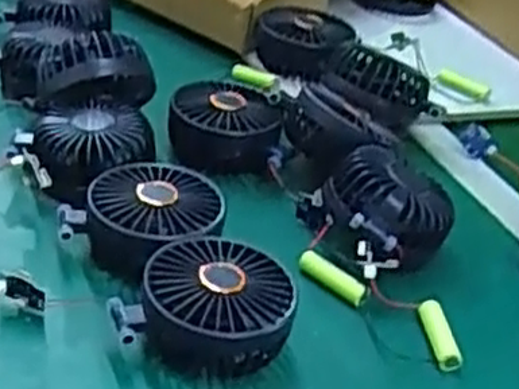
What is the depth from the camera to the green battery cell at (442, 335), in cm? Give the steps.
Edges: (426, 300), (454, 370)
Physical size across the view ~ 4.6 cm
Apparent size = sqrt((454 - 426)**2 + (370 - 300)**2) = 75 px
Focal length ~ 890 px
Distance = focal length * physical size / apparent size = 890 * 4.6 / 75 = 54.6 cm
